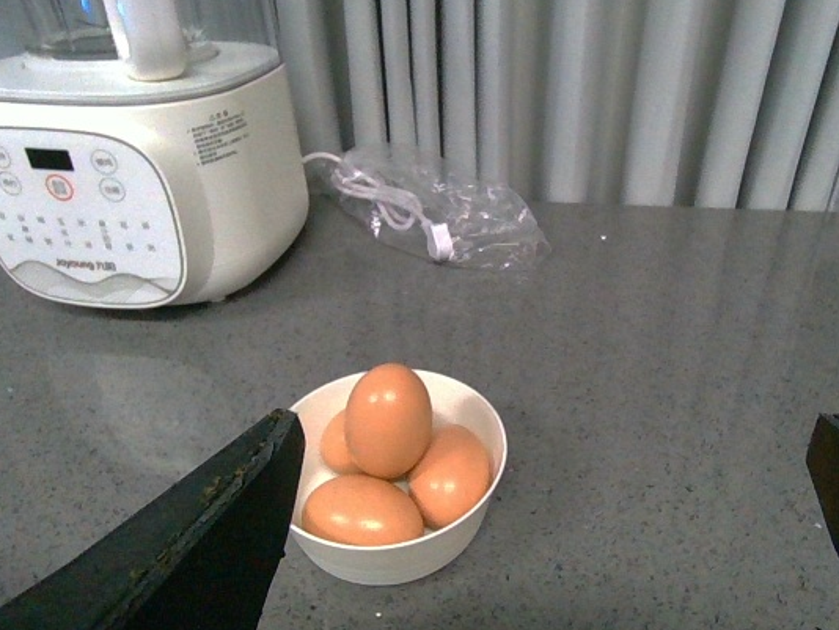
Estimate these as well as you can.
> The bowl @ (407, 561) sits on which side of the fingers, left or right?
Left
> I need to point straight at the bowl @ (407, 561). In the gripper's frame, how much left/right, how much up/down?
4.6 centimeters to the left; 16.8 centimeters down
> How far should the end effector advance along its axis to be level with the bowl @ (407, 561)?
About 10.0 centimeters
